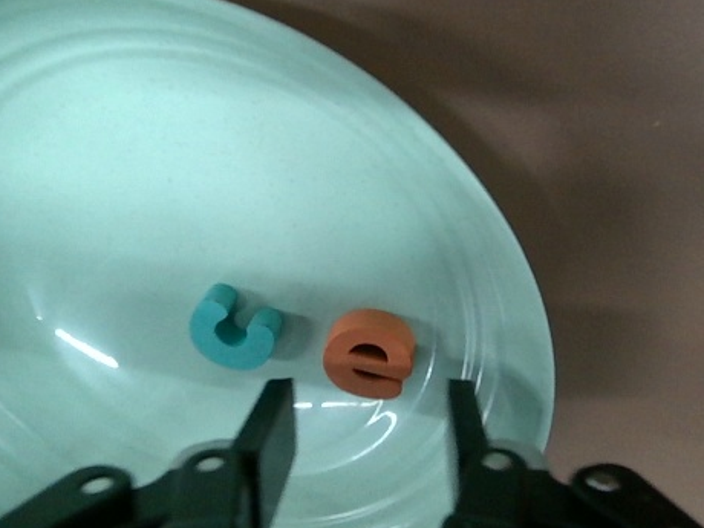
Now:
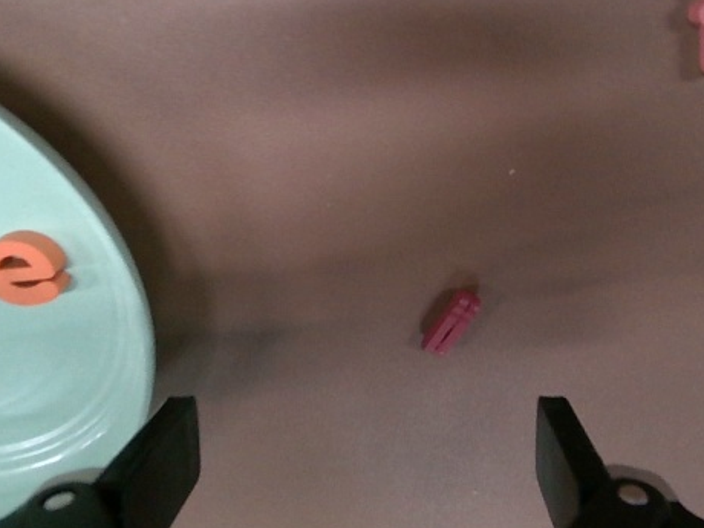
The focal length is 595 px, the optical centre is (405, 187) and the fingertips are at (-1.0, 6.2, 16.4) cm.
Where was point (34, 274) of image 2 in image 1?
[383, 370]
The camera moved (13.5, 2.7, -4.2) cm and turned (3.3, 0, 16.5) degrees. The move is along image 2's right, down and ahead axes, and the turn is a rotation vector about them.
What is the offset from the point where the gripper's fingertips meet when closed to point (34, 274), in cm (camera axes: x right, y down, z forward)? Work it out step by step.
In image 1: (383, 370)
Lens distortion: small
Corrected for the turn = (383, 370) rotated by (-3.3, 0, -16.5) degrees = (441, 406)
Disparity in x = 441 − 34 = 407 px
Pixels from centre = 441 − 405 = 36 px
Depth = (focal length × move right − pixels from centre × move ahead) / disparity = (595 × 13.5 − 36 × (-4.2)) / 407 = (8032.5 − (-151.2)) / 407 = 8183.7 / 407 = 20.1 cm
Right of the camera ≈ -12.7 cm
Down from the camera ≈ 3.0 cm
Offset = (right, down, depth) − fingertips = (-12.7, 3.0, 20.1) − (-1.0, 6.2, 16.4) = (-11.7, -3.2, 3.7) cm
Between the fingers? no
